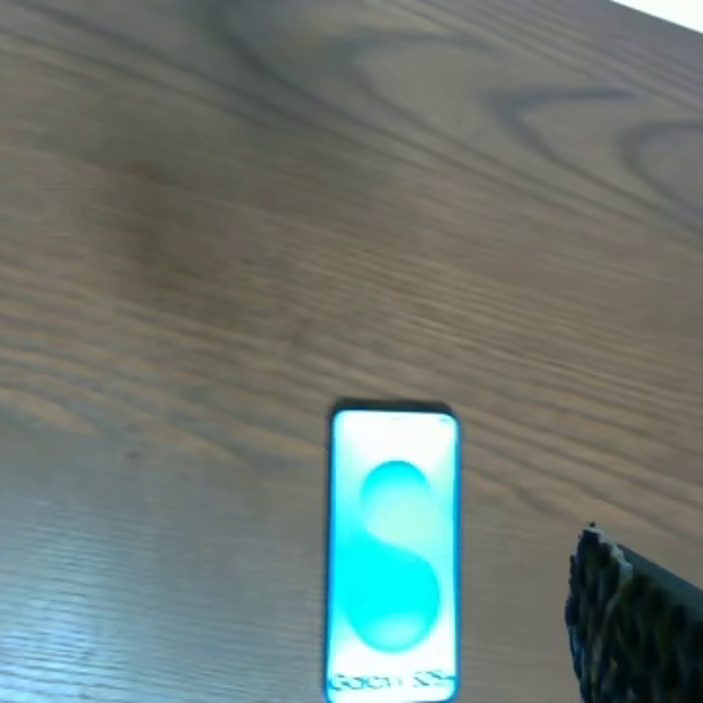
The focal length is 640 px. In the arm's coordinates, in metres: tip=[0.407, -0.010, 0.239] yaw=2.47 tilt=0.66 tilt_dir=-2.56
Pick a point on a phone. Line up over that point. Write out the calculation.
Phone: pixel (393, 465)
Spot straight below the gripper: (165, 490)
Error right in the image ≈ 0.124 m
Error up in the image ≈ 0.013 m
Image right, in the arm's axes = (cos(yaw), sin(yaw)) = (cos(2.47), sin(2.47)) = (-0.783, 0.622)
Image up, in the arm's axes = (-sin(yaw), cos(yaw)) = (-0.622, -0.783)
Move = error right × image right + error up × image up = 0.124 × (-0.783, 0.622) + 0.013 × (-0.622, -0.783) = (-0.105, 0.067) m
Target = tip + move = (0.407, -0.010) + (-0.105, 0.067) = (0.302, 0.057) m
Length of the move = √((-0.105)² + 0.067²) = 0.125 m
Lined up to begin with (within 0.02 m)? 0.125 ≥ 0.02, so no
